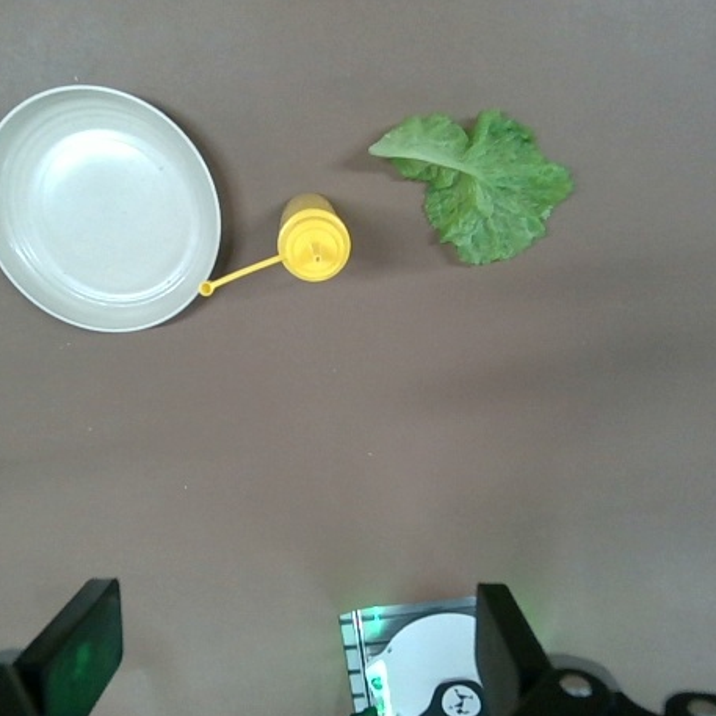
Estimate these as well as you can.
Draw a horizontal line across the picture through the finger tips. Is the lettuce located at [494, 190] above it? yes
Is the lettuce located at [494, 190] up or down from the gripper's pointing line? up
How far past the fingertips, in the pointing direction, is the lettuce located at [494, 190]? 0.361 metres
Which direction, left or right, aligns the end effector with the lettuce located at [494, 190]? right
